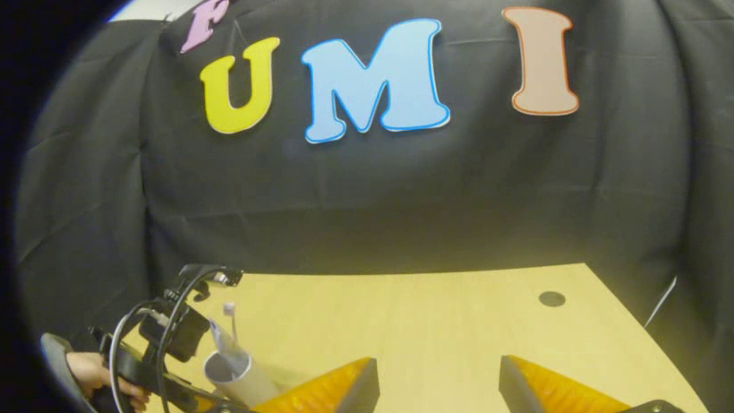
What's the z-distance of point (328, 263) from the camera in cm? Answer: It's 74.6 centimetres away.
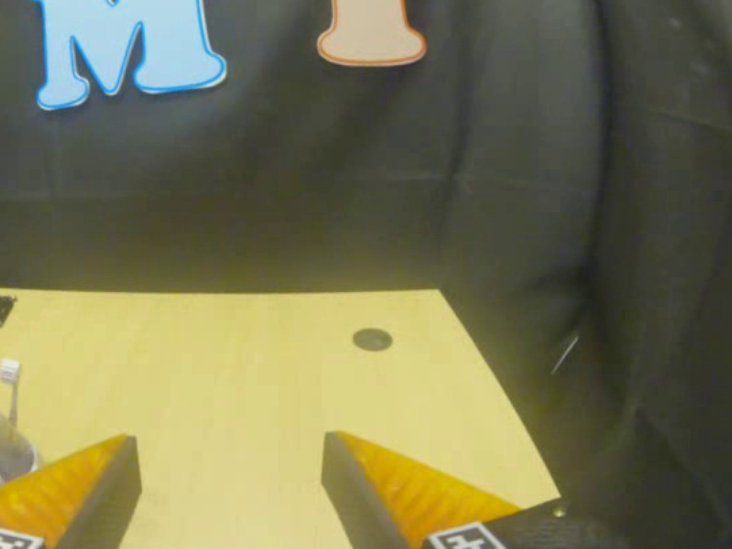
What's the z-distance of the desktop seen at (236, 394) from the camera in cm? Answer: It's 41.7 centimetres away.
